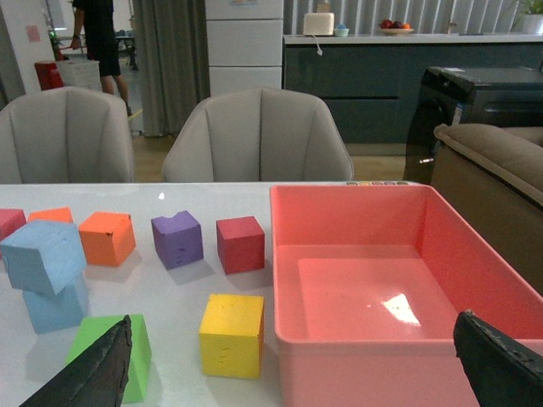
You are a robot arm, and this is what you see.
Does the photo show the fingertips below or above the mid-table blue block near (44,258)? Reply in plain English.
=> The fingertips appear below the mid-table blue block near (44,258) in the photo.
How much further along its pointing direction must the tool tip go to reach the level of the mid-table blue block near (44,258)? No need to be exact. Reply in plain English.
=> Along the tool axis, the mid-table blue block near (44,258) sits beyond the tool tip by 265mm.
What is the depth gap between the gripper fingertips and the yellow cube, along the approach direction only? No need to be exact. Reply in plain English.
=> In the pointing direction, the distance still to close between the jaws and the yellow cube is 214mm.
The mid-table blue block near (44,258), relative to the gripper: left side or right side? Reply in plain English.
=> In the photo, the mid-table blue block near (44,258) is found to the left of the gripper.
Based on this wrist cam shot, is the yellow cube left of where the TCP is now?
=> yes
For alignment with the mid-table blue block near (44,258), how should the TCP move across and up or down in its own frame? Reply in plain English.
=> Aligning the claw with the mid-table blue block near (44,258) in the gripper's own frame takes 220mm left and 152mm down.
